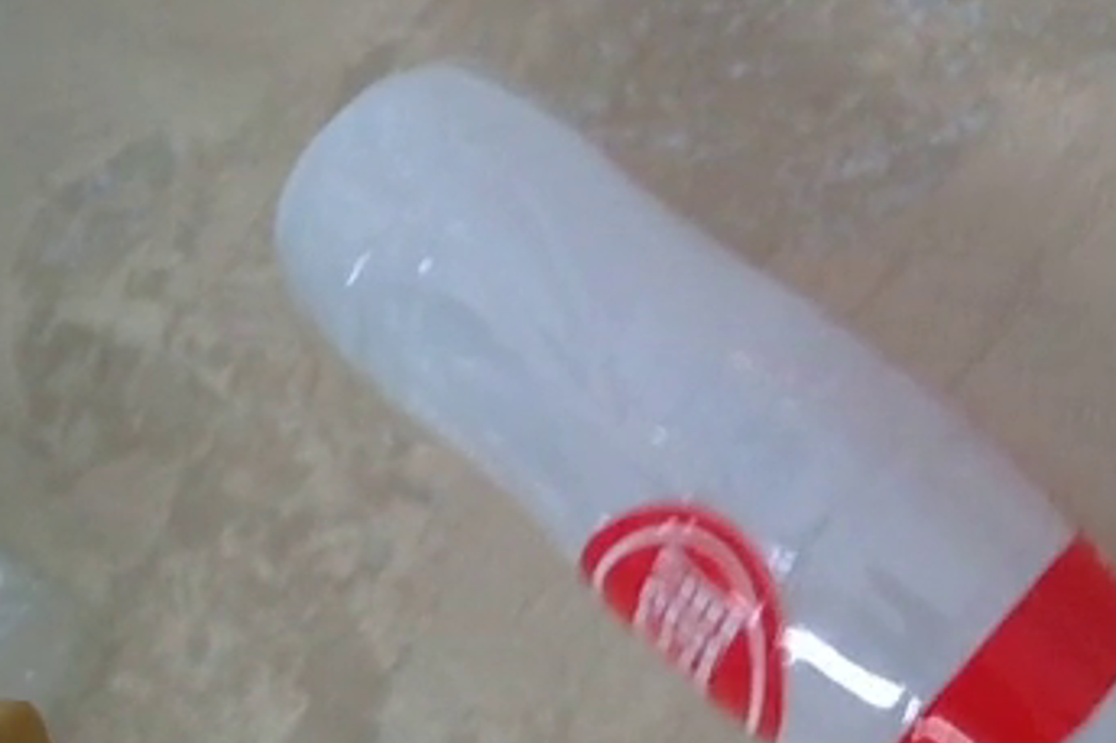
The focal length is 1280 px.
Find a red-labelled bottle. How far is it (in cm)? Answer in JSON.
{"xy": [789, 572], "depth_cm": 16.2}
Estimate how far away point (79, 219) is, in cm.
32.7
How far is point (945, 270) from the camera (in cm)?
21.8
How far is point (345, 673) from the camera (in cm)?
25.0
